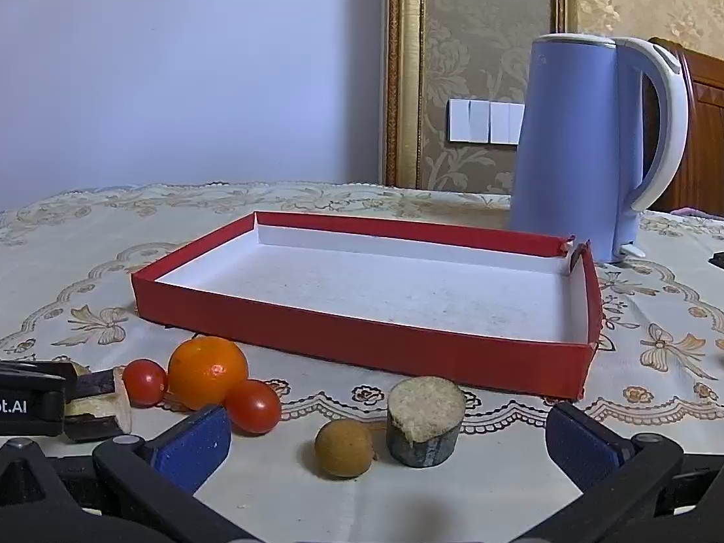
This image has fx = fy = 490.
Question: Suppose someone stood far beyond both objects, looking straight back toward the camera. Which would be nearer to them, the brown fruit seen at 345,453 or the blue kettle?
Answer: the blue kettle

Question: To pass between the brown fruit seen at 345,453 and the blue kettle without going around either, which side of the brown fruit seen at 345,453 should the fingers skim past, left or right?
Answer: right

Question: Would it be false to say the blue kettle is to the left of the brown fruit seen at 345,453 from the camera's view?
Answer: yes

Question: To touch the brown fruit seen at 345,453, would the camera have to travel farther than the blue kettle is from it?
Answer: no

